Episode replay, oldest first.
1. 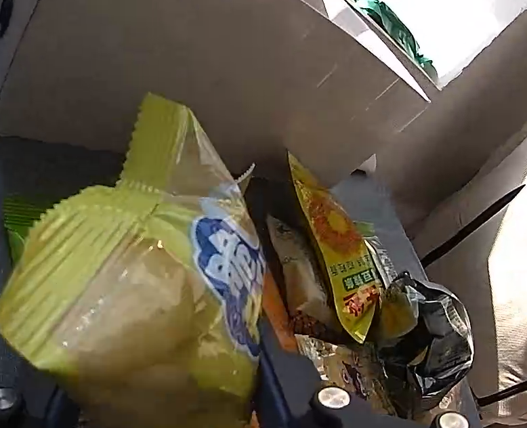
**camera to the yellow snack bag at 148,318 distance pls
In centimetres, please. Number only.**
7.2

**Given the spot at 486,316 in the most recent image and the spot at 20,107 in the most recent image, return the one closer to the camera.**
spot at 20,107 in the most recent image

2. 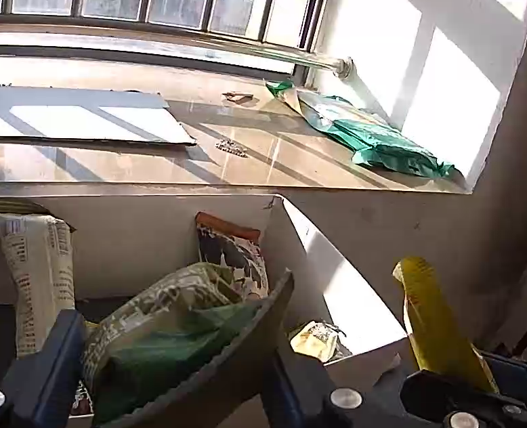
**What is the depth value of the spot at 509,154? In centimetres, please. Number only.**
67.8

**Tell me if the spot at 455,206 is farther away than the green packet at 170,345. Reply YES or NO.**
YES

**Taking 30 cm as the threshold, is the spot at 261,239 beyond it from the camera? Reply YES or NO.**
YES

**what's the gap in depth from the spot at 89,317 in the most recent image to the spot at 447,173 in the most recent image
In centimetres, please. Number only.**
36.9

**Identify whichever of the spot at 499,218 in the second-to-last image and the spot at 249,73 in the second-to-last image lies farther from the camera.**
spot at 499,218 in the second-to-last image

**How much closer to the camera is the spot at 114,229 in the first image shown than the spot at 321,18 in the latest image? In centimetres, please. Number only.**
84.4

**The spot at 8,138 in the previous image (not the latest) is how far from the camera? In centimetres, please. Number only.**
16.3

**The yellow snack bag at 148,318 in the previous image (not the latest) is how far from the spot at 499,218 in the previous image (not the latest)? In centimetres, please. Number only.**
84.7

